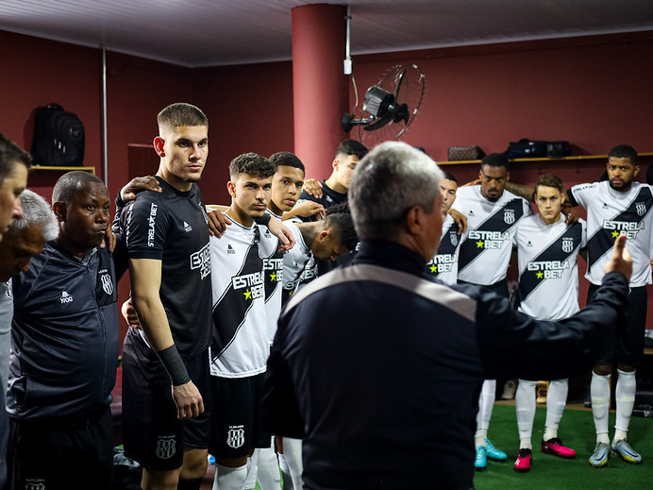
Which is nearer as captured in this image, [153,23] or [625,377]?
[625,377]

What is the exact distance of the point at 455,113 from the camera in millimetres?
7164

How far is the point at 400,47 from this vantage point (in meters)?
7.30

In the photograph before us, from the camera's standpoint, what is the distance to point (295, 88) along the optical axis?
577cm

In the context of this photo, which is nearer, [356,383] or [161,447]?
[356,383]

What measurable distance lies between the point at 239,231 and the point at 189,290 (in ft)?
1.30

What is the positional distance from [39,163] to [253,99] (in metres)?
2.55

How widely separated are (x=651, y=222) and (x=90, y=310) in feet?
12.5

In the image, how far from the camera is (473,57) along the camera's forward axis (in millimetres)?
7082

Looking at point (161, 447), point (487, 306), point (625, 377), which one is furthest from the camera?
point (625, 377)

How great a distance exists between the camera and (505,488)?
427 centimetres

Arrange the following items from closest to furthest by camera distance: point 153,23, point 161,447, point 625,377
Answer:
1. point 161,447
2. point 625,377
3. point 153,23

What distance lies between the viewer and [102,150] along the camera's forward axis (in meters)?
7.13

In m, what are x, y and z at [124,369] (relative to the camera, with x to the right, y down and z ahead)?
(-0.78, 0.48, 2.92)

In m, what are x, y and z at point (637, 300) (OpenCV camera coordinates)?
(2.03, 0.36, 4.89)

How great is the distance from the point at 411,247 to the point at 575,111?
5.75 m

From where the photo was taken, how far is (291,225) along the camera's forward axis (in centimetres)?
337

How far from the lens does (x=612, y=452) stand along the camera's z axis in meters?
4.92

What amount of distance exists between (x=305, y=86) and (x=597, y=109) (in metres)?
2.73

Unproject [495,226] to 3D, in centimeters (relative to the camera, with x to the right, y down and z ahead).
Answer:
(113, -13, 503)

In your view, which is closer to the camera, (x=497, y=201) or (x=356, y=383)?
(x=356, y=383)

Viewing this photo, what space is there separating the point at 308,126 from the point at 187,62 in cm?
296

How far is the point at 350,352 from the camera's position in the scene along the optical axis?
146 centimetres
